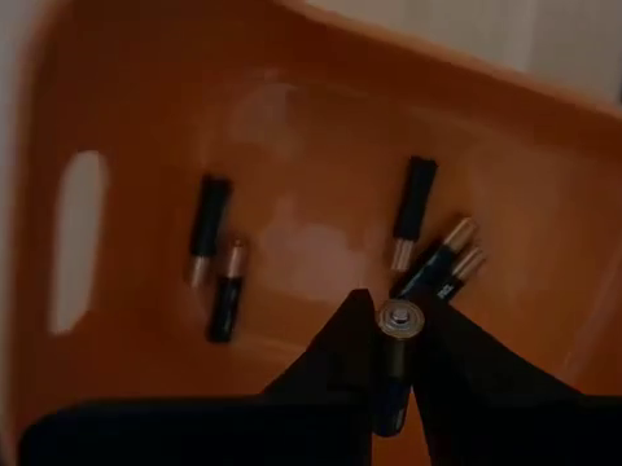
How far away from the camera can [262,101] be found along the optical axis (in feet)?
0.508

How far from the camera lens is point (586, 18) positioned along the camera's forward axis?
0.143m

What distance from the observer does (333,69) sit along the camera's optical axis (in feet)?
0.489

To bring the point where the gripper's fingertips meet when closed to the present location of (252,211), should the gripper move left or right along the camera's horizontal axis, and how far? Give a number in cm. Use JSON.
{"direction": "left", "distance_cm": 4.3}

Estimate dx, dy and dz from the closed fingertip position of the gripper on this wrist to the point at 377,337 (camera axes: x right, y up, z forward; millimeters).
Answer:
(-7, -1, -23)

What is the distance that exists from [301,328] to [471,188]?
0.091 meters

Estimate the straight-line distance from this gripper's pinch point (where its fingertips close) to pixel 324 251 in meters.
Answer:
0.066

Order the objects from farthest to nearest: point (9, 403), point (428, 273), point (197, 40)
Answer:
1. point (428, 273)
2. point (197, 40)
3. point (9, 403)

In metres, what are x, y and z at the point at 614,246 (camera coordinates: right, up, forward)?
(0.127, -0.006, 0.163)

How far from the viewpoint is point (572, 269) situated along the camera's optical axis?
168mm

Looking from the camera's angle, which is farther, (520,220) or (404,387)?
(520,220)

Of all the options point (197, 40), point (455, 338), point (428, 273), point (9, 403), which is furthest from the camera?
point (428, 273)

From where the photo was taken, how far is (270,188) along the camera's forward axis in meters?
0.164

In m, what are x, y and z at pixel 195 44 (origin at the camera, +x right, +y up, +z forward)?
(-0.039, 0.064, 0.146)

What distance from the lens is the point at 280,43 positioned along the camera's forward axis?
145 mm

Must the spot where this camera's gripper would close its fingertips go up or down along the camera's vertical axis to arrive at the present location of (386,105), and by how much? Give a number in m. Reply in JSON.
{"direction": "up", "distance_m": 0.067}

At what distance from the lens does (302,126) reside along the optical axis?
0.515 feet

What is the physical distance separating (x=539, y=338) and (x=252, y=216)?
13.6 centimetres

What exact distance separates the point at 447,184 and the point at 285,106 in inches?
2.70

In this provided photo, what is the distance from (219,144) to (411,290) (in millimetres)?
94

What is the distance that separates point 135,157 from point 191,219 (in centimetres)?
3.0

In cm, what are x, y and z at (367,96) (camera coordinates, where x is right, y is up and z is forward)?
(2.1, 5.0, 15.3)

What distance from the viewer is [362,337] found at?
0.076m

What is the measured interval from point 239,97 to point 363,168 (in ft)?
0.172

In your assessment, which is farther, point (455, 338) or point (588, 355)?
point (588, 355)

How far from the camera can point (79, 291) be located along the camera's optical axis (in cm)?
18.0

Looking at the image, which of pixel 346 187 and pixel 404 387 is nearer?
pixel 404 387
